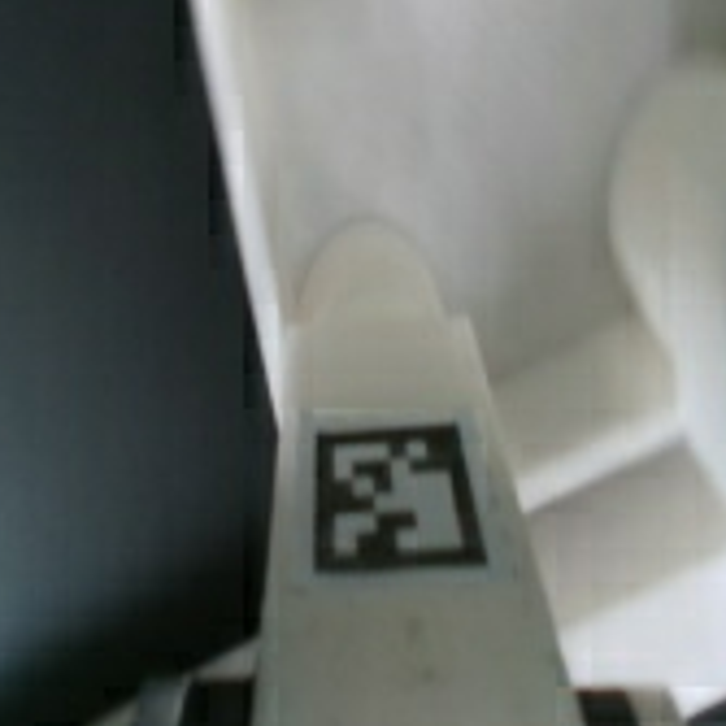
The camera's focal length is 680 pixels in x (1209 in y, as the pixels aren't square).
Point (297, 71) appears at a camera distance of 134 mm.
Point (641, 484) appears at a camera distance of 144 mm.
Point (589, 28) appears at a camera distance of 136 mm.
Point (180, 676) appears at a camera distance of 167 mm.
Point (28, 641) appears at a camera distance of 161 mm.
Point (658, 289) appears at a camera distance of 126 mm.
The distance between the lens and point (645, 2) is 136 mm.
